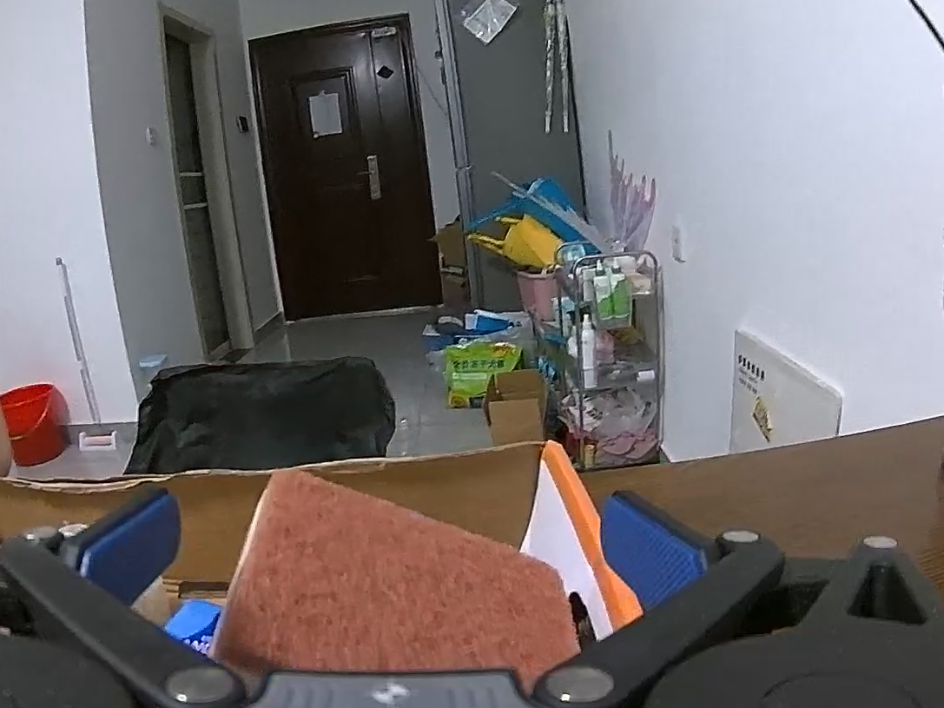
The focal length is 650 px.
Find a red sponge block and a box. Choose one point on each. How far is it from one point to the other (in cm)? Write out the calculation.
Red sponge block: at (345, 580), depth ≈ 15.5 cm
Box: at (518, 396), depth ≈ 201.3 cm
Offset in the image plane ≈ 42.2 cm
Depth offset = 201.3 - 15.5 = 185.8 cm
Total distance = √(offset in the image plane² + depth offset²) = √(42.2² + 185.8²) = 190.5 cm
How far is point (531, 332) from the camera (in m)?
2.520
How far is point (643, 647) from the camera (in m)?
0.062
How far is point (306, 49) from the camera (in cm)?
427.6
